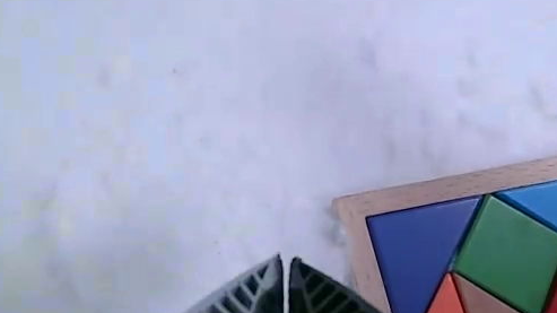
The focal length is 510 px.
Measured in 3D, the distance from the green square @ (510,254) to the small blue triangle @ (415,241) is 3.5 centimetres.
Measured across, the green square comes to 3.3 centimetres.
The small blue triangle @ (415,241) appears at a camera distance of 18.6 centimetres.
